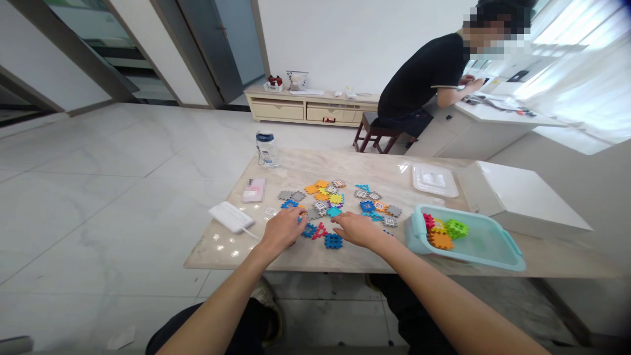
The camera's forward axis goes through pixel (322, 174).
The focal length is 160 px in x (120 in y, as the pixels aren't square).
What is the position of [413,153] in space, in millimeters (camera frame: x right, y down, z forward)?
(735, -224, 1269)

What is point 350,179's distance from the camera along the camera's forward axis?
711 millimetres

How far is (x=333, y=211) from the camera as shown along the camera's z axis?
57.3 centimetres

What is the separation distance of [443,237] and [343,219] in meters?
0.345

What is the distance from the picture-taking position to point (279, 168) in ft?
2.425

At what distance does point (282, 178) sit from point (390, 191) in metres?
0.477

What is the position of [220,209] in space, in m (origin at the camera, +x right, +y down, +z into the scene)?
(-0.344, 0.152, 0.520)

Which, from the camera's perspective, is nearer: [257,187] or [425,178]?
[257,187]

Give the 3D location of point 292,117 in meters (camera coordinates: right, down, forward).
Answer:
(-0.369, -0.895, 1.845)

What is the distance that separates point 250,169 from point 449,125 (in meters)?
1.198

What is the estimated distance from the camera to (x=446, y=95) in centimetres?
84.9

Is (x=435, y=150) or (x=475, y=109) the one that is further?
(x=435, y=150)

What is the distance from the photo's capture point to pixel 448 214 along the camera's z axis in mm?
523

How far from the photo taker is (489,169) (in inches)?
26.38

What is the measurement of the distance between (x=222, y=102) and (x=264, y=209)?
2487mm

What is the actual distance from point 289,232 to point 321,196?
0.274m

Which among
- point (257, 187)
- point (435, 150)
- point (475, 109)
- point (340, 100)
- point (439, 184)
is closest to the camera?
point (257, 187)

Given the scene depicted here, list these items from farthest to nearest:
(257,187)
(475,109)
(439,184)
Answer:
(475,109), (439,184), (257,187)

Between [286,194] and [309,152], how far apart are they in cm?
35.3

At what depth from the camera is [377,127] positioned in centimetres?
136.7

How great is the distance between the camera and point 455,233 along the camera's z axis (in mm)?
496

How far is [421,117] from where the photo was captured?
3.562 ft
